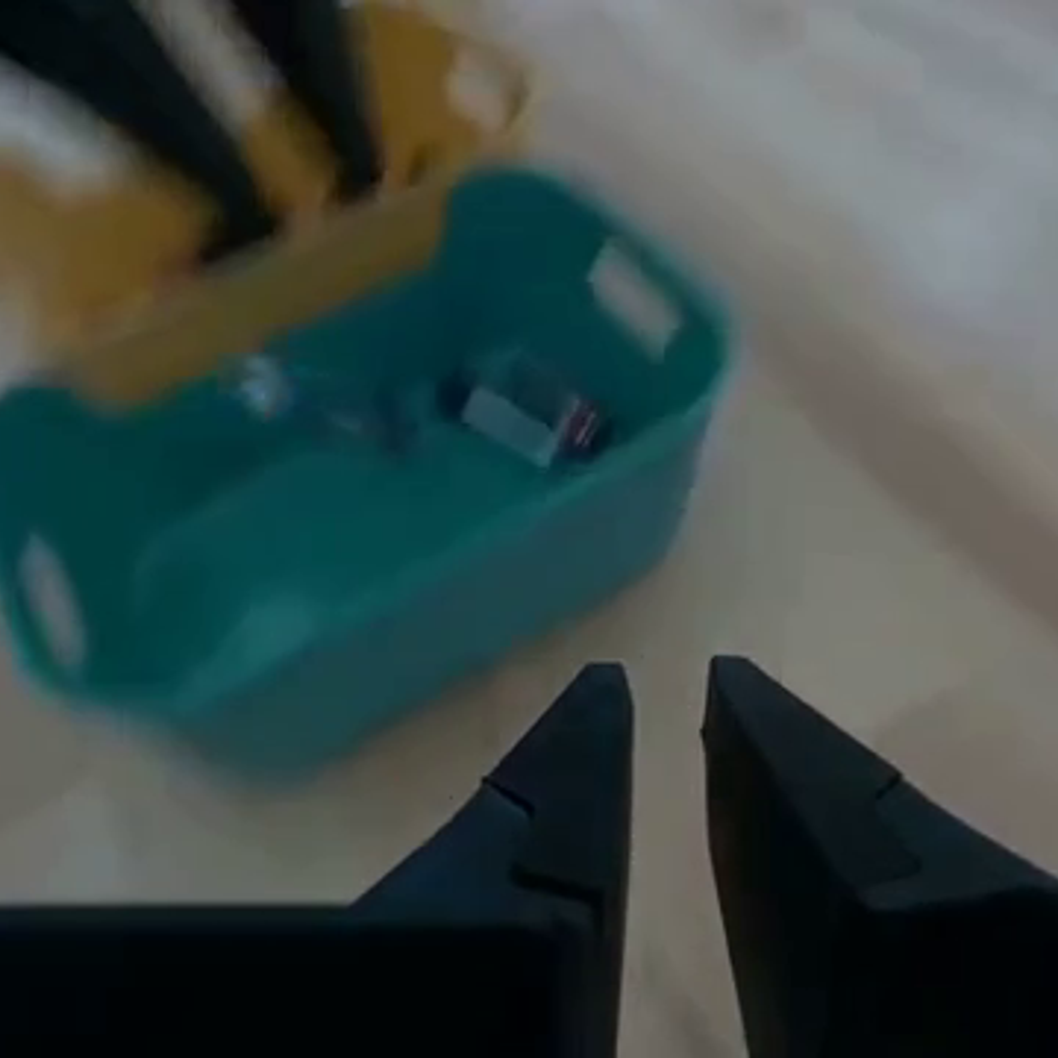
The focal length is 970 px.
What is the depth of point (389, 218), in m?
0.242
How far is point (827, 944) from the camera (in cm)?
6.4
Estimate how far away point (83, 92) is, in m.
0.165
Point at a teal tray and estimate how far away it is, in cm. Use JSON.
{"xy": [263, 574], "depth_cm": 25.0}
